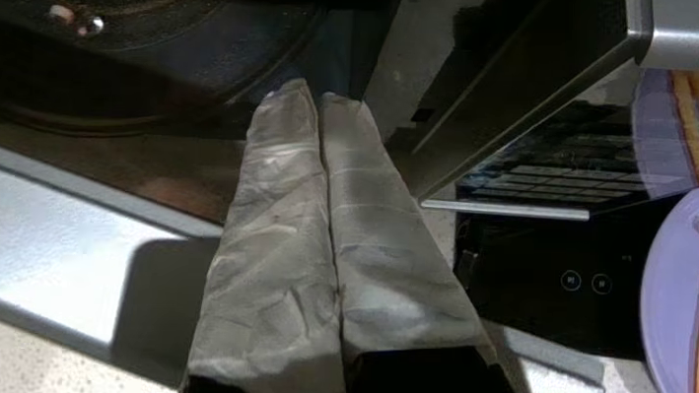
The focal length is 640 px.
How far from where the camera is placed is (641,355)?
1.360 ft

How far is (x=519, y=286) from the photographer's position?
41.4 cm

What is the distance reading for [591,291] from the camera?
416mm

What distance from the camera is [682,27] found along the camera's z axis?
144 mm

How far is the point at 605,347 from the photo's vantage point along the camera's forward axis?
413 millimetres

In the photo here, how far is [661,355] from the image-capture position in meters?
0.398

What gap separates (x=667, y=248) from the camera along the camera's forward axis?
0.410 m
